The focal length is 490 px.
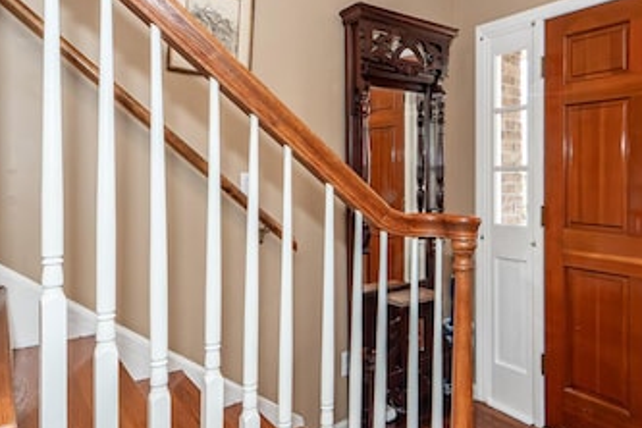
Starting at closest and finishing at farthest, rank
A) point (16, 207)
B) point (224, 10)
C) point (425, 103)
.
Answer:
point (16, 207) < point (224, 10) < point (425, 103)

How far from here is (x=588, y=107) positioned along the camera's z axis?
80.9 inches

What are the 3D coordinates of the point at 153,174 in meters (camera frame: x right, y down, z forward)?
(-0.29, -0.07, 0.95)

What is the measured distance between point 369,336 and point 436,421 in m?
1.11

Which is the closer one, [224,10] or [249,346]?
[249,346]

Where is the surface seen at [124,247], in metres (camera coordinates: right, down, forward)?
(-0.68, 0.12, 1.91)

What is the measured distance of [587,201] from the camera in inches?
82.1

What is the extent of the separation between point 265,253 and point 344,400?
83 cm

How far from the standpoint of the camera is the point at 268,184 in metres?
2.22

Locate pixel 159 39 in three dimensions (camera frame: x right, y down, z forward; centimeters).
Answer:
(-28, -31, 93)

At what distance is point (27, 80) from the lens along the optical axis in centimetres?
176

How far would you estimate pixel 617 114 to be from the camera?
1.93 meters

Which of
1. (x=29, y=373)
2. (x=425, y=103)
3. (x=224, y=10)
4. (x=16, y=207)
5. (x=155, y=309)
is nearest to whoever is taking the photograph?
(x=155, y=309)

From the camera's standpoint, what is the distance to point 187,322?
2.01 meters

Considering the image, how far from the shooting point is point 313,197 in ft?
7.60

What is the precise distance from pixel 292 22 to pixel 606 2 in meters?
1.41

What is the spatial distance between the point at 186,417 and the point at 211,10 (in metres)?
1.51

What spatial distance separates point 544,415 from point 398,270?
103 centimetres

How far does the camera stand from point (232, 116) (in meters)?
2.13

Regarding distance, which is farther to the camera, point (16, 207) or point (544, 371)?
point (544, 371)

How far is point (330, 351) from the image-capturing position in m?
1.16

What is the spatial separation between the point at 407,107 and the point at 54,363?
1996 millimetres
